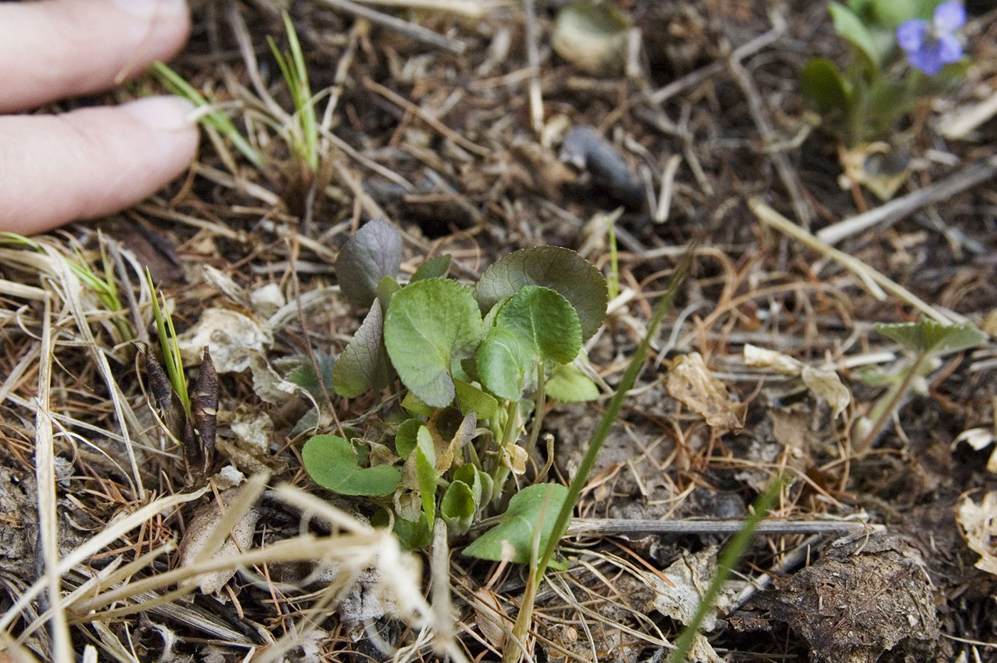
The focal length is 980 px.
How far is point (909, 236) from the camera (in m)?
0.179
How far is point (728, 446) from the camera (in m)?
0.143
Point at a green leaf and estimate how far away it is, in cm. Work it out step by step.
Pixel: (551, 277)
Edges: (485, 270), (608, 293)
Size in pixels = sqrt((608 - 485)^2 + (293 - 270)^2) = 125 px
Physical size: about 1.6 cm
Distance from the camera = focal length * physical size / size in pixels = 980 * 1.6 / 125 = 12.5 cm
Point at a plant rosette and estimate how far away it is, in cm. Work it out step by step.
Pixel: (455, 387)
Edges: (401, 536), (505, 256)
Size in pixels = sqrt((505 - 401)^2 + (536 - 256)^2) = 299 px
Physical size: about 3.6 cm
Distance from the camera = focal length * physical size / size in pixels = 980 * 3.6 / 299 = 11.8 cm
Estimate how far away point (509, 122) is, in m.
0.178
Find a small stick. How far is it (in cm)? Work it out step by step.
Pixel: (708, 528)
Edges: (570, 528), (867, 528)
Size in pixels = 867 - 570 = 297 px
Physical size: about 3.9 cm
Distance from the camera = focal length * physical size / size in pixels = 980 * 3.9 / 297 = 12.9 cm
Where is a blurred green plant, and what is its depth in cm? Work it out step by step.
Pixel: (300, 97)
Edges: (284, 12), (312, 171)
Size in pixels = sqrt((312 - 284)^2 + (171 - 12)^2) = 161 px
Physical size: about 2.5 cm
Distance from the camera = focal length * physical size / size in pixels = 980 * 2.5 / 161 = 15.2 cm
